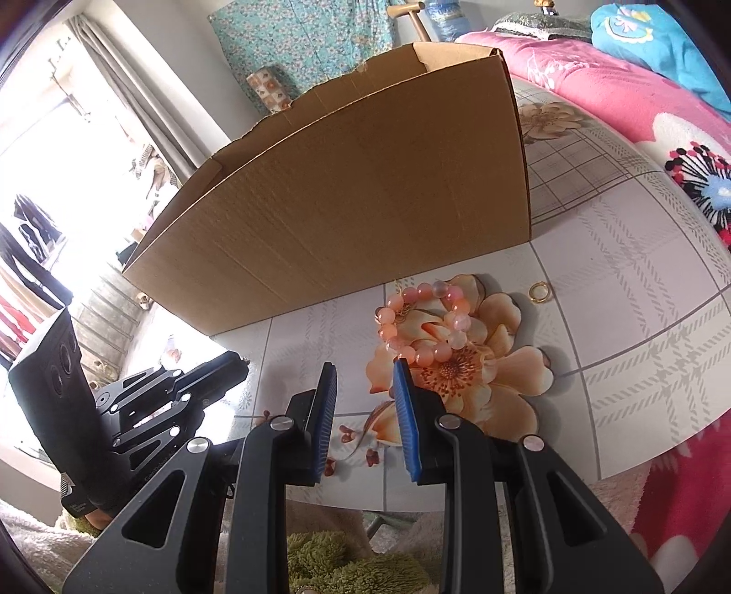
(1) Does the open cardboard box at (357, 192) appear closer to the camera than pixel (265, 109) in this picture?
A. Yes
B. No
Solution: A
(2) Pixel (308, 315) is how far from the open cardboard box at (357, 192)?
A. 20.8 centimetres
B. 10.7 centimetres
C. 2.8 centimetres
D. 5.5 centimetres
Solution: B
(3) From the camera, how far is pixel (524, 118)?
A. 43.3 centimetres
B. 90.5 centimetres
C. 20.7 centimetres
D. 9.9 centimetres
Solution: C
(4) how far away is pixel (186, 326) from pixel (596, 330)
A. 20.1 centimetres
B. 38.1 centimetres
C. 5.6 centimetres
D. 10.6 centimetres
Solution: B
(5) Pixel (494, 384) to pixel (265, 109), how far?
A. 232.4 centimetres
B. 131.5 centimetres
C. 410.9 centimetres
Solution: A
